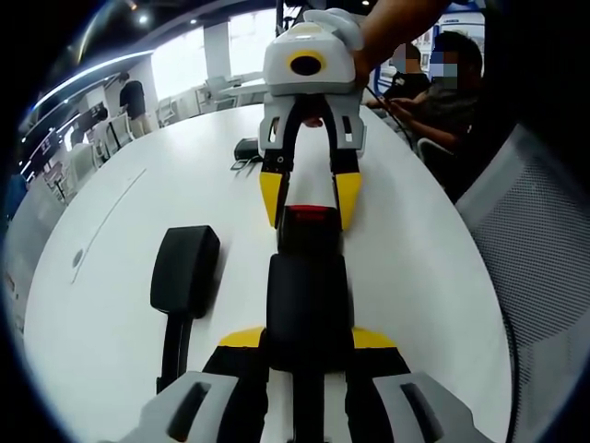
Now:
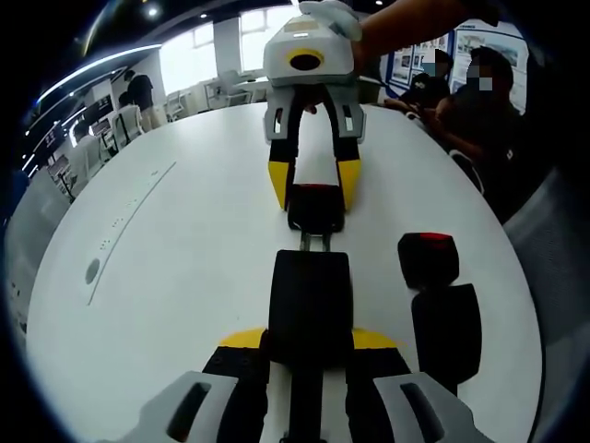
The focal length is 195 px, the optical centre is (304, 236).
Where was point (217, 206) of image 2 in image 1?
[161, 201]
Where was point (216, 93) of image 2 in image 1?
[206, 98]
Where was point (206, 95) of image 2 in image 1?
[197, 100]
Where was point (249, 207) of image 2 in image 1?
[181, 200]
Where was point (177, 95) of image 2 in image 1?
[168, 101]
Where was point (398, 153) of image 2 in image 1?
hidden
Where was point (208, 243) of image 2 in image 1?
[149, 228]
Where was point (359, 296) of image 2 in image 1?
[232, 265]
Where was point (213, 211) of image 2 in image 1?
[158, 205]
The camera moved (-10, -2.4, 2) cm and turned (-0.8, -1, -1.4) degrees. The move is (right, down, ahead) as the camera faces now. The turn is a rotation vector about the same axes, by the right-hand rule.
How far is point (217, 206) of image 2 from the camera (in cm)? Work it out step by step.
Match in image 1: (161, 201)
Lens distortion: too large to triangulate
Depth by eye ≈ 20.6 cm
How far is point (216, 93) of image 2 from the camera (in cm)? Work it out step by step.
Match in image 1: (206, 98)
Lens distortion: too large to triangulate
Depth by eye ≈ 290.0 cm
